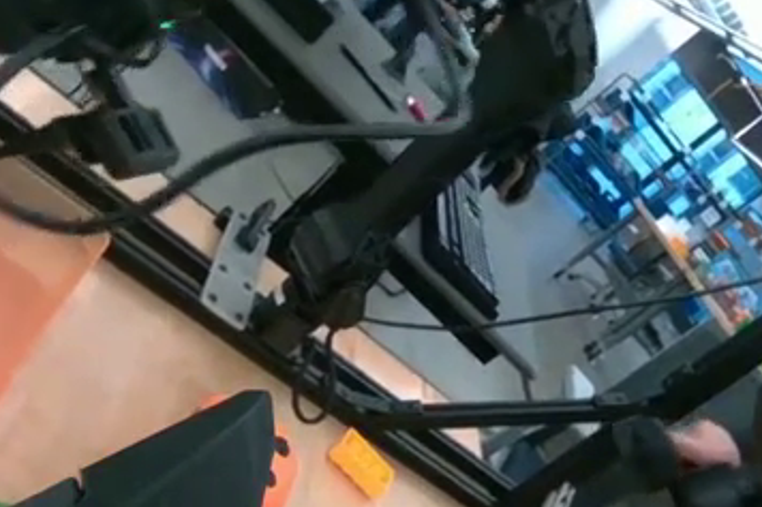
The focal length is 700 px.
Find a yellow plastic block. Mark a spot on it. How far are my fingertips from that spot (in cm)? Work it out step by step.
Where the fingertips would meet: at (510, 408), depth ≈ 11.0 cm
Yellow plastic block: at (352, 454), depth ≈ 66.6 cm
Forward = object depth − fingertip depth = 66.6 − 11.0 = 55.6 cm
Right of the fingertips ≈ -10.1 cm
Down from the fingertips ≈ 14.1 cm
Straight-line distance = √(forward² + right² + down²) = √(55.6² + (-10.1)² + 14.1²) = 58.2 cm
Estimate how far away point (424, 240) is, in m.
1.038
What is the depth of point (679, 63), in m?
4.582
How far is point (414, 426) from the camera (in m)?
0.728
